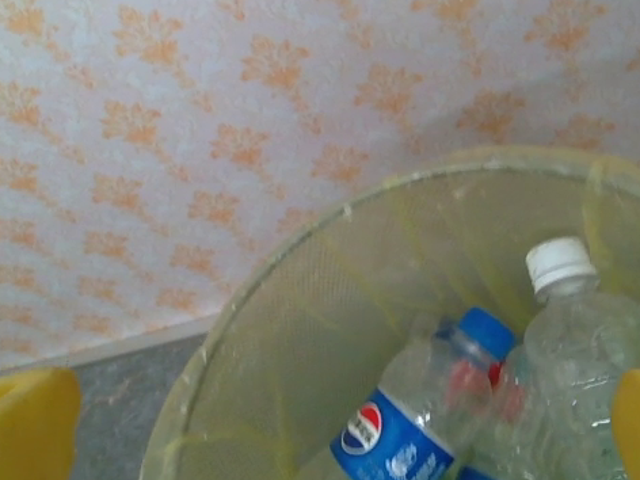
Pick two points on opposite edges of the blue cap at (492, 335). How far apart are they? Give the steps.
Actual size ≈ 3.2 cm
Endpoints: (465, 313), (510, 349)
Size in pixels = √((510 - 465)² + (349 - 313)²) = 58 px
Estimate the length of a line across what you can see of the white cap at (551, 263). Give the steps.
Actual size ≈ 3.2 cm
Endpoints: (529, 270), (588, 254)
Size in pixels = √((588 - 529)² + (270 - 254)²) = 61 px
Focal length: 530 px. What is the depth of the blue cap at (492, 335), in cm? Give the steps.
Distance = focal length · actual size / size in pixels = 530 · 3.2 / 58 = 29.2 cm
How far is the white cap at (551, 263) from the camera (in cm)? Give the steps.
Distance = focal length · actual size / size in pixels = 530 · 3.2 / 61 = 27.8 cm
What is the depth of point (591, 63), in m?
0.422
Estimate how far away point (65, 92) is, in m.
0.430
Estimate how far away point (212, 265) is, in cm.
61.7
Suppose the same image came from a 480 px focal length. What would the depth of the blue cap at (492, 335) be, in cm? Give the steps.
Distance = focal length · actual size / size in pixels = 480 · 3.2 / 58 = 26.5 cm
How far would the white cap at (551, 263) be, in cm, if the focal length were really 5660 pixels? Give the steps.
Distance = focal length · actual size / size in pixels = 5660 · 3.2 / 61 = 296.9 cm
